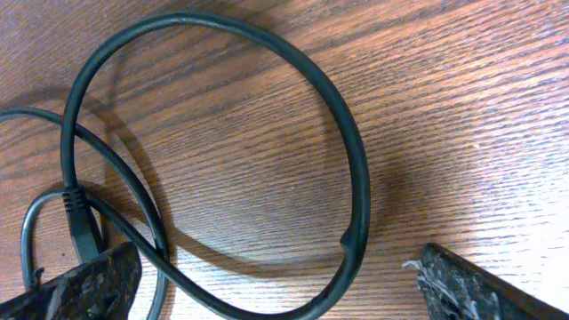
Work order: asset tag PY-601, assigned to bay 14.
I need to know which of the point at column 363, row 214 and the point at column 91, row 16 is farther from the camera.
The point at column 91, row 16 is the farther one.
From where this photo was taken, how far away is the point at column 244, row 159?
12.0 centimetres or so.
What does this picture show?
A dark cable lies in loose loops on a brown wood-grain surface, with dark gripper fingers reaching in at the bottom corners.
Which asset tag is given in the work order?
The asset tag is PY-601.
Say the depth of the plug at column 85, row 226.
It's roughly 14.5 centimetres from the lens.
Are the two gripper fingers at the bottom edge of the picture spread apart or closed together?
The two gripper fingers are spread apart.
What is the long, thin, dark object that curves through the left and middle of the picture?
It is a dark cable.
